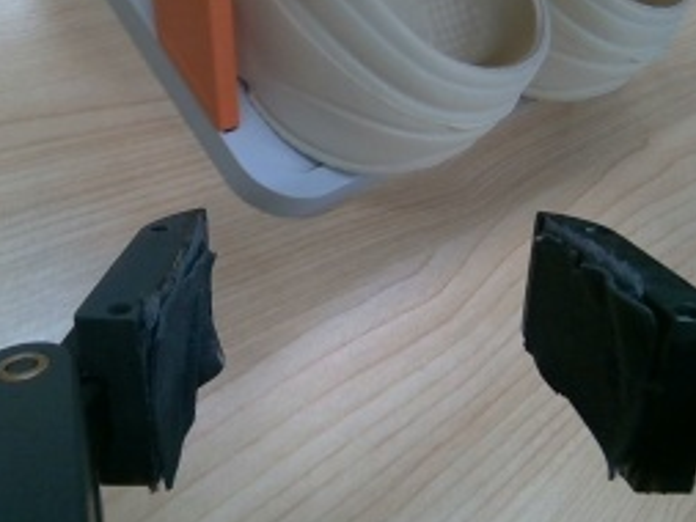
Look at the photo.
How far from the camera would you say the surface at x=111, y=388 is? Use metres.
about 0.072 metres
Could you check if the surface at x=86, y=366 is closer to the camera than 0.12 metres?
yes
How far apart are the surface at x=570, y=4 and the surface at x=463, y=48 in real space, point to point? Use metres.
about 0.048 metres
